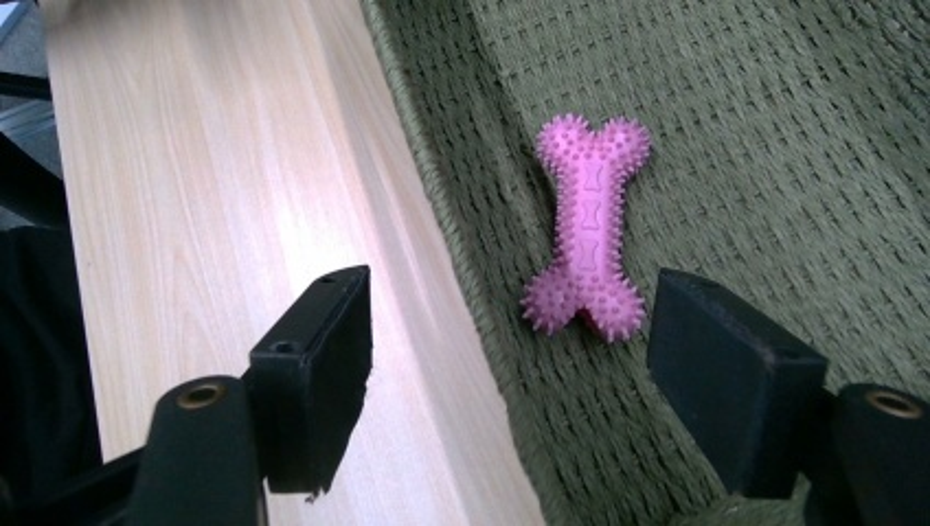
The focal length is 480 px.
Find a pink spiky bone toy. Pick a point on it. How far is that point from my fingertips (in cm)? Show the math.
Where the fingertips would meet: pixel (501, 290), depth ≈ 11.2 cm
Pink spiky bone toy: pixel (593, 158), depth ≈ 24.6 cm
Forward = object depth − fingertip depth = 24.6 − 11.2 = 13.4 cm
Right of the fingertips ≈ 5.8 cm
Down from the fingertips ≈ -6.0 cm
Distance = √(forward² + right² + down²) = √(13.4² + 5.8² + (-6.0)²) = 15.8 cm
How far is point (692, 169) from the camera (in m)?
0.266
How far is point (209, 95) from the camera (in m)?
0.334
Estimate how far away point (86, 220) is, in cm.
32.1
